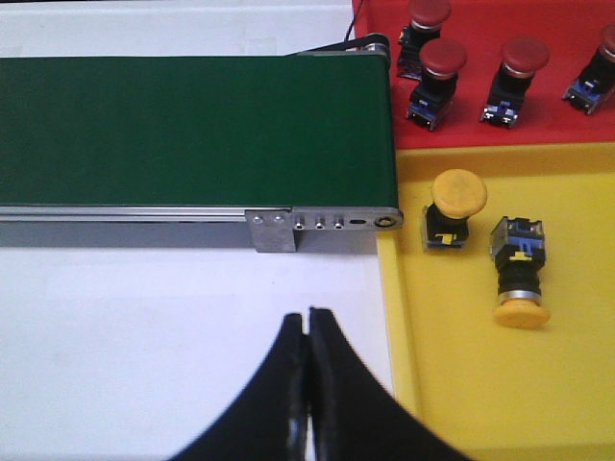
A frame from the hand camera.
Guess how far the red tray at (x=569, y=24) is from the lens. In centimeters, please. Round it. -> 51
What distance is there between the red tray at (x=569, y=24) and the yellow button at (x=457, y=191) (centimeters)? Round it. -> 31
need width of the red button at (x=526, y=53)
In centimeters, please. Round it. -> 4
For a two-finger grasp, how wide is the yellow button at (x=457, y=191) (centimeters)? Round it. -> 4
The yellow tray at (x=511, y=394) is how far from the red button at (x=526, y=53) (centimeters)? Round it. -> 26
